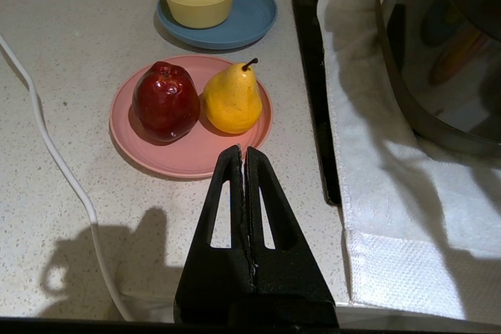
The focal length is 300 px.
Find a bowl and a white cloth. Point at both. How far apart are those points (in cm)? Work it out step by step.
Bowl: pixel (200, 14), depth ~ 47.1 cm
White cloth: pixel (424, 203), depth ~ 33.1 cm
Gap across the image ~ 37.9 cm
Depth gap = 47.1 - 33.1 = 14.0 cm
Total distance = sqrt(gap across the image**2 + depth gap**2) = sqrt(37.9**2 + 14.0**2) = 40.4 cm
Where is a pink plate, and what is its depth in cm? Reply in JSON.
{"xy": [183, 159], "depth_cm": 36.3}
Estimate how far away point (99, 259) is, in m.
0.30
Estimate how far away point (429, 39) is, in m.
0.30
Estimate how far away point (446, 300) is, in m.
0.28
